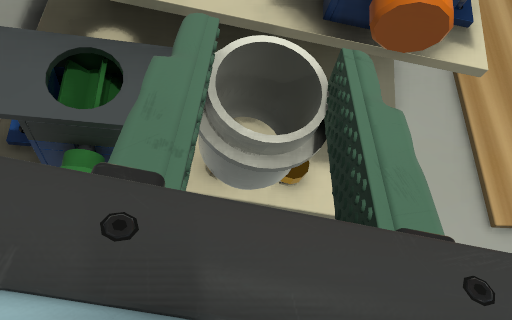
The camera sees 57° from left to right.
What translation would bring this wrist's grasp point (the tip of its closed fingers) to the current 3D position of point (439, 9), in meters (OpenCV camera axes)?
(0.075, -0.034, 0.056)

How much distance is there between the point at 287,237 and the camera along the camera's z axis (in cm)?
6.5

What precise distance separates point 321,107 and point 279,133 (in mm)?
47

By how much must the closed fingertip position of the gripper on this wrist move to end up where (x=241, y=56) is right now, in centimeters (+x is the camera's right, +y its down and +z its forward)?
(-1.1, -0.3, 0.7)

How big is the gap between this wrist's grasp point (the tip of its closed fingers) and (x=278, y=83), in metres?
0.023

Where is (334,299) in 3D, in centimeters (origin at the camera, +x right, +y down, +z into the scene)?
(1.0, 1.8, 6.0)

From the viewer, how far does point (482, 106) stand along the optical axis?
1.388ft

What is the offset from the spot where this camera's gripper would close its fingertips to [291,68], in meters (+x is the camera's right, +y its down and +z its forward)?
(0.007, 0.000, 0.011)

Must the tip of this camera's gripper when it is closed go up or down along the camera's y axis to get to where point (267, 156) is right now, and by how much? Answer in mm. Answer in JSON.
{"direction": "down", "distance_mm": 31}

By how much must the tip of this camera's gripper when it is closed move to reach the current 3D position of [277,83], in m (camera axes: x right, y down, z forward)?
(0.002, 0.004, 0.022)

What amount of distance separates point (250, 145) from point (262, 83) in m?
0.041

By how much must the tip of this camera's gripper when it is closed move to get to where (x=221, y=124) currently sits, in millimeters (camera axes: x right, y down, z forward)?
(-16, 21, -9)

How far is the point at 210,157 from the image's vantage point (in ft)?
0.543

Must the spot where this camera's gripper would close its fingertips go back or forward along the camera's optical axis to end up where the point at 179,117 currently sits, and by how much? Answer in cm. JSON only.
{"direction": "back", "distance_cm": 5.0}

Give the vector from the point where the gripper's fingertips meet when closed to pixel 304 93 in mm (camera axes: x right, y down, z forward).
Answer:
(11, 9, 14)

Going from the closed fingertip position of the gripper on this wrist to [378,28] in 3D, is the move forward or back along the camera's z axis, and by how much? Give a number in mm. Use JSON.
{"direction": "forward", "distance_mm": 70}

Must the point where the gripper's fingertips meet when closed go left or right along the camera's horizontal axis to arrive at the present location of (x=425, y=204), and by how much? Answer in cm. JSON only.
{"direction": "right", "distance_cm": 2.9}

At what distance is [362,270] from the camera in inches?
2.52

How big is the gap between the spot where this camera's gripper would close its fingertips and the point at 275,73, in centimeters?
1.8

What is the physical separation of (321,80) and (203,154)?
51mm
